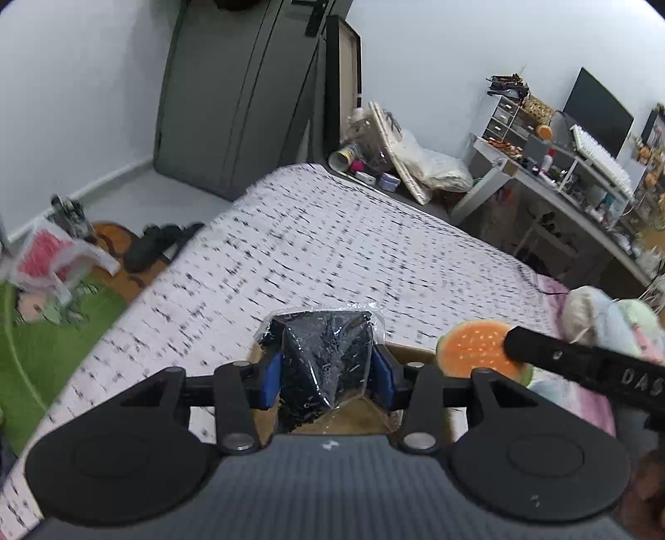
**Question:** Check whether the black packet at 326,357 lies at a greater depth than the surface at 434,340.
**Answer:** No

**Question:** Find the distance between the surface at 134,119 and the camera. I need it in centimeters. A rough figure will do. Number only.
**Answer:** 104

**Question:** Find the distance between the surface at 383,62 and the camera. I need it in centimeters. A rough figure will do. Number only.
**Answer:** 91

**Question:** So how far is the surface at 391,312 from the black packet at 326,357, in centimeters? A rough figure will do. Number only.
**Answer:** 29

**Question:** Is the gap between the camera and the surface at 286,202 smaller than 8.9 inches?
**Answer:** No

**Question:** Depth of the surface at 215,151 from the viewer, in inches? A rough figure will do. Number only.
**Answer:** 49

